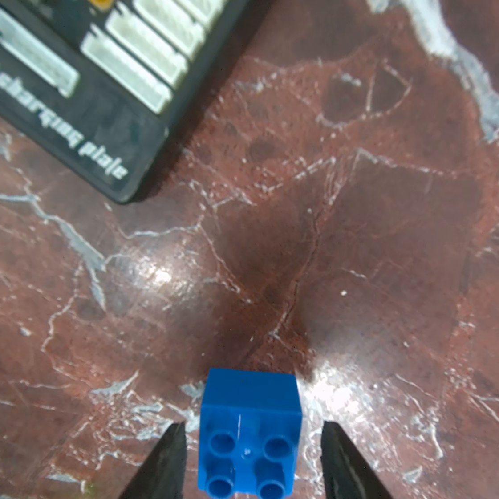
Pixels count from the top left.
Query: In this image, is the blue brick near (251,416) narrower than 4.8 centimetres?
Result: yes
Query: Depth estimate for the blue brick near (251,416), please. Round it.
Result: 9 centimetres
